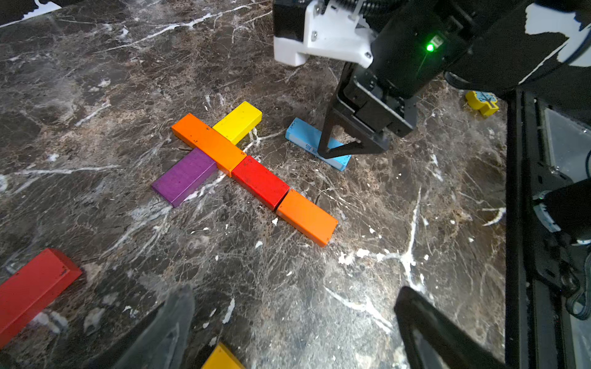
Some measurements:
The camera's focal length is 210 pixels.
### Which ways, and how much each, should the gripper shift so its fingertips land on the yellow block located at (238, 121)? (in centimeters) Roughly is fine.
left: 6, up: 3, forward: 20

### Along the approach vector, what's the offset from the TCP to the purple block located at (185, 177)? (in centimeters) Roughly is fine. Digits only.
13

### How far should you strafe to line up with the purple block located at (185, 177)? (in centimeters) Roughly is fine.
left: 11

